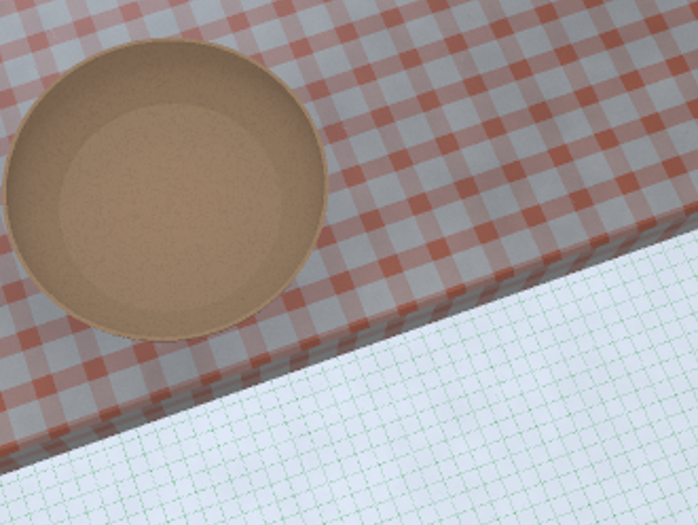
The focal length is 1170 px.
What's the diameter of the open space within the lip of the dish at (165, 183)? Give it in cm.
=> 11.2 cm
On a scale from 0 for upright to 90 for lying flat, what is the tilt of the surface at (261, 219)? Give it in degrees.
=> 90 deg
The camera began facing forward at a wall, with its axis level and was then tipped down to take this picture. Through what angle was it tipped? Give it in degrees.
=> 70 deg
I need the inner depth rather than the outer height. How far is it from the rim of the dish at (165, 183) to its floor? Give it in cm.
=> 2.0 cm
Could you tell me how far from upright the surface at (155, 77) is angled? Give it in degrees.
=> 44 deg
